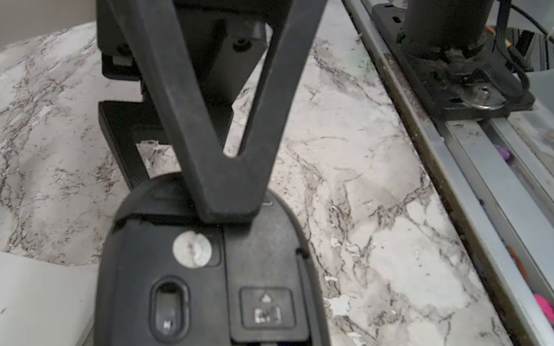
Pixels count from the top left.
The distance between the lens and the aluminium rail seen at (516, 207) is two hundred fifty-three millimetres.
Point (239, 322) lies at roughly seventy-nine millimetres from the camera.
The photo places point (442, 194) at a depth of two hundred sixty-nine millimetres.
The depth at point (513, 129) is three hundred nine millimetres.
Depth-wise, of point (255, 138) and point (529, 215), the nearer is point (255, 138).
